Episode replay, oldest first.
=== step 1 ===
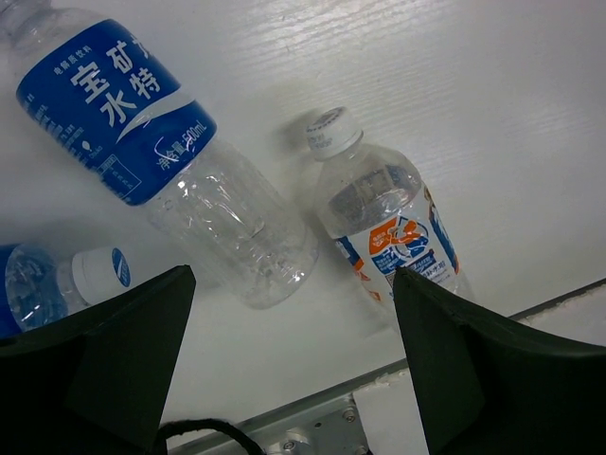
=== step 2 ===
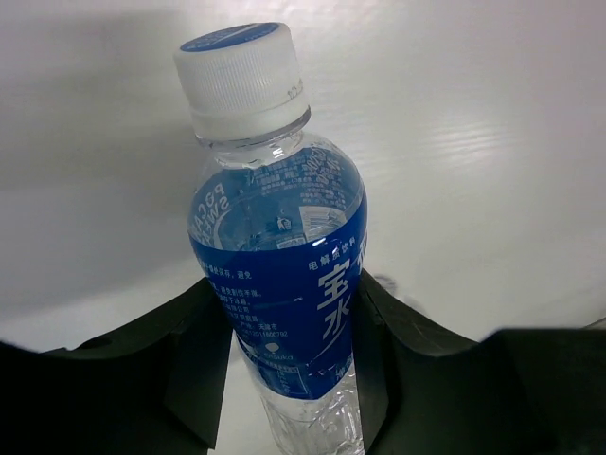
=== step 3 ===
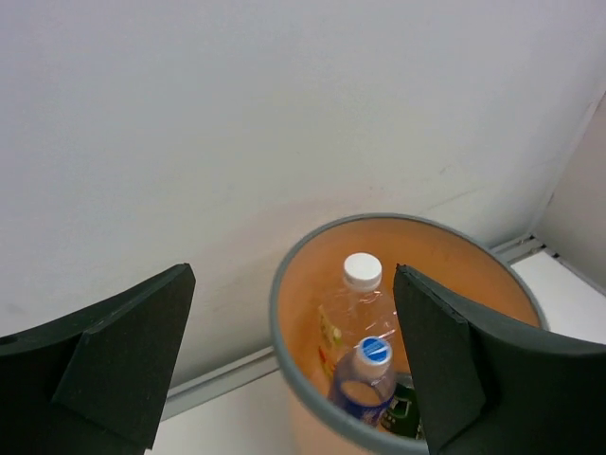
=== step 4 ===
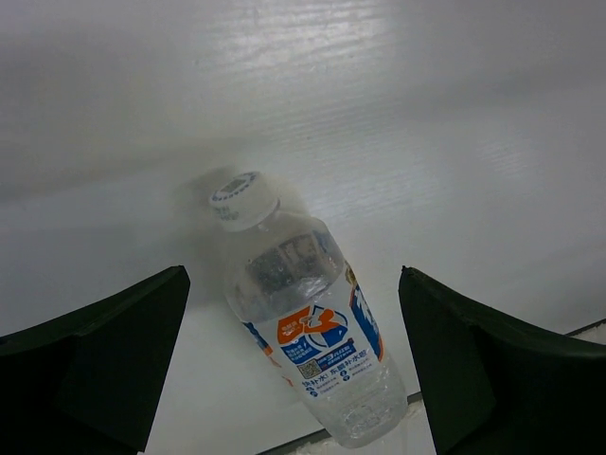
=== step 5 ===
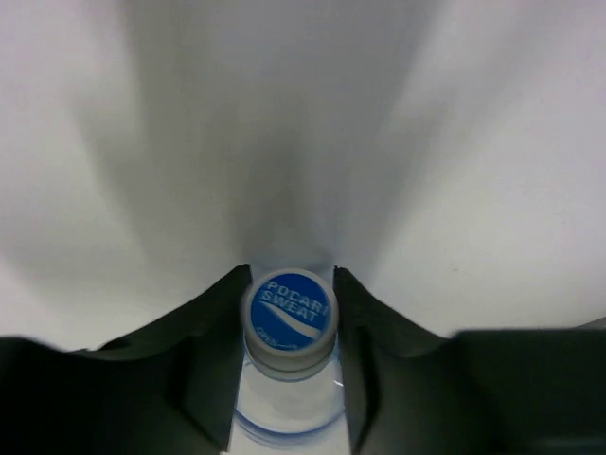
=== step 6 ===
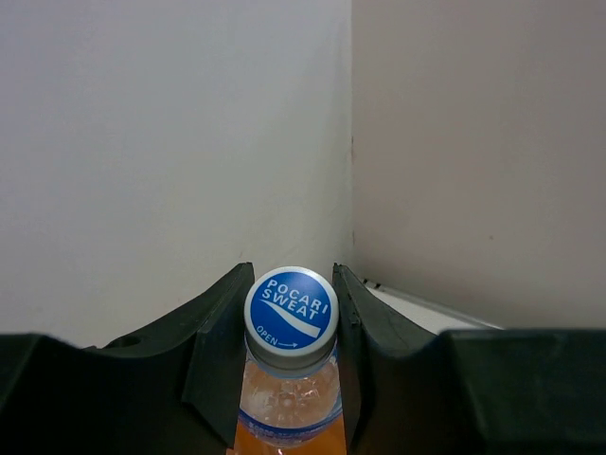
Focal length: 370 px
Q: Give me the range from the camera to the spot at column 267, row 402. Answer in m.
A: 0.139
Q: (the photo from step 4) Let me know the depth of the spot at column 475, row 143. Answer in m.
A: 0.254
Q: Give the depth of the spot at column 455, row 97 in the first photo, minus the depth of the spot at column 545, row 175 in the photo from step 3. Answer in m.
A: -0.446
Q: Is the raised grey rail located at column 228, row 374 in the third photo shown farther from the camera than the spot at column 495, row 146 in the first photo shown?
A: Yes
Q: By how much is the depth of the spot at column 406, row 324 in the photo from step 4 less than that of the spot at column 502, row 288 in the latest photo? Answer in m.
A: 0.565
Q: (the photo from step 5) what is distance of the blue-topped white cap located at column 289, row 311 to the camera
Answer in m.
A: 0.110
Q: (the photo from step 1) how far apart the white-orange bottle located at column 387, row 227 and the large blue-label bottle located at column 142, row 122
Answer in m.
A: 0.139
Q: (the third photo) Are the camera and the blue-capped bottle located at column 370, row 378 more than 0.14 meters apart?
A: Yes
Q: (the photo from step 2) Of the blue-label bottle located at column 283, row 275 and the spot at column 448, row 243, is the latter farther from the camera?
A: Yes
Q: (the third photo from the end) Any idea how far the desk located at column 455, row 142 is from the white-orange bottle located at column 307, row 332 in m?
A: 0.160
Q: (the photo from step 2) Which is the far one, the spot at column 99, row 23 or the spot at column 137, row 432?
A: spot at column 99, row 23
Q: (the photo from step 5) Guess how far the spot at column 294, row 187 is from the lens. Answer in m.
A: 0.116
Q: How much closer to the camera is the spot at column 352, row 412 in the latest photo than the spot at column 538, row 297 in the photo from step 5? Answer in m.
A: 0.119
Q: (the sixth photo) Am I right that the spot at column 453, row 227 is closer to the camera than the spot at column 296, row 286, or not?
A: No
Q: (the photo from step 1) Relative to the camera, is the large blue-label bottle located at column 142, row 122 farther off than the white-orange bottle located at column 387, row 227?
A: No
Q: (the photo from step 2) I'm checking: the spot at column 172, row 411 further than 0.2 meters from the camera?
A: No
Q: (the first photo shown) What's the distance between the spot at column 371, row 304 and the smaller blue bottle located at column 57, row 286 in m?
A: 0.228
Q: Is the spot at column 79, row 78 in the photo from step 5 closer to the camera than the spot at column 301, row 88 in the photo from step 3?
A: Yes
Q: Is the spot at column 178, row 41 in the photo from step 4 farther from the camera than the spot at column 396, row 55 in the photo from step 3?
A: No
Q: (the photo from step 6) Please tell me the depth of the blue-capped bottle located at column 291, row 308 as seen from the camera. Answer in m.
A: 0.115
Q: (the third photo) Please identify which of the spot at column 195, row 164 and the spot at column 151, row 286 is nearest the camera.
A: spot at column 151, row 286
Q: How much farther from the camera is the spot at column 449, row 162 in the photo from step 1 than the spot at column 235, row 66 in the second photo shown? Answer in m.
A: 0.196
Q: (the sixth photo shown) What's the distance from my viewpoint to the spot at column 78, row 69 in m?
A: 0.301
